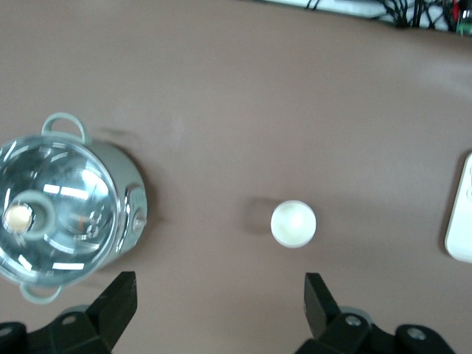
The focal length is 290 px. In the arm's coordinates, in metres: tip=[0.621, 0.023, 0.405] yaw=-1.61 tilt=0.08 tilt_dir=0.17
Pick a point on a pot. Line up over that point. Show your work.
Pot: at (74, 203)
Going straight down, the gripper lands at: (237, 209)
Offset right in the image ≈ -0.287 m
Offset up in the image ≈ 0.022 m
Image right, in the arm's axes = (cos(yaw), sin(yaw)) = (cos(-1.61), sin(-1.61)) = (-0.039, -0.999)
Image up, in the arm's axes = (-sin(yaw), cos(yaw)) = (0.999, -0.039)
Move = offset right × image right + offset up × image up = -0.287 × (-0.039, -0.999) + 0.022 × (0.999, -0.039) = (0.033, 0.286) m
Goal = tip + move = (0.621, 0.023) + (0.033, 0.286) = (0.654, 0.309) m
Length of the move = √(0.033² + 0.286²) = 0.288 m
Lined up to begin with (within 0.02 m)? 0.288 ≥ 0.02, so no
